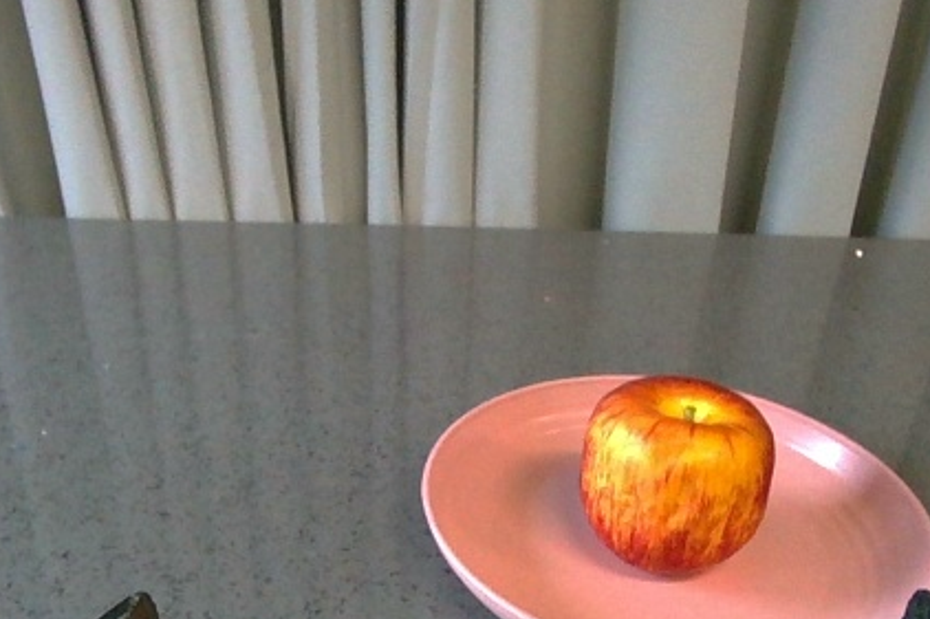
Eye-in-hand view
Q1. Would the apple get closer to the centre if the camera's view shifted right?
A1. yes

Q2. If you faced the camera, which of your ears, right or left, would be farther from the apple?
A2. right

